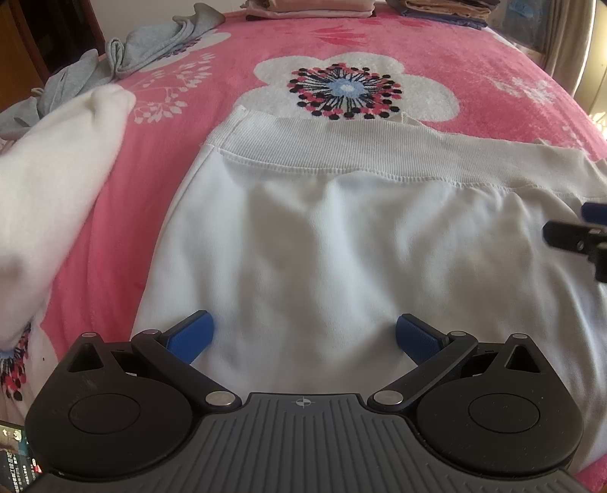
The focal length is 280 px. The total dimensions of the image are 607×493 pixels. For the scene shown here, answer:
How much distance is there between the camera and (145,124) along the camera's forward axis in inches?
10.59

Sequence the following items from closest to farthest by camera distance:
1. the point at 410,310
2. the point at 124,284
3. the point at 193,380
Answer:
1. the point at 193,380
2. the point at 410,310
3. the point at 124,284

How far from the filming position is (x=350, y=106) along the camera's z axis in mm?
258

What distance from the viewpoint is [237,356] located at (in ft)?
0.432

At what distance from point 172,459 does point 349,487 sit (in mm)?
33

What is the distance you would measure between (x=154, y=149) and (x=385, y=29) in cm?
46.5

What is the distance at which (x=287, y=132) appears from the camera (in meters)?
0.215

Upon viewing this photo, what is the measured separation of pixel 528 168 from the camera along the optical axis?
0.188 m

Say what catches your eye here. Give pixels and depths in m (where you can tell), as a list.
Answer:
- ribbed hem band [342, 152]
- white garment [342, 243]: 0.160 m

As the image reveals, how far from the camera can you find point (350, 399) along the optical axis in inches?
2.43

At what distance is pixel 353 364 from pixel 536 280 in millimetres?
133

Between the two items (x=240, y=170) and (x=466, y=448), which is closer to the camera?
(x=466, y=448)

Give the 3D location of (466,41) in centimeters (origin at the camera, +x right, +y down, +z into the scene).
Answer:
(31.6, -40.5, 37.5)

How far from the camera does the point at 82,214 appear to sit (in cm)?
19.7

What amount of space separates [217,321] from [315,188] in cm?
10.4

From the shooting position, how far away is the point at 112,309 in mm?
161

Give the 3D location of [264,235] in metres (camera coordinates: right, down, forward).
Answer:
(-0.025, -0.008, 0.171)

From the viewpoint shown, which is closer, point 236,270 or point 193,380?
point 193,380
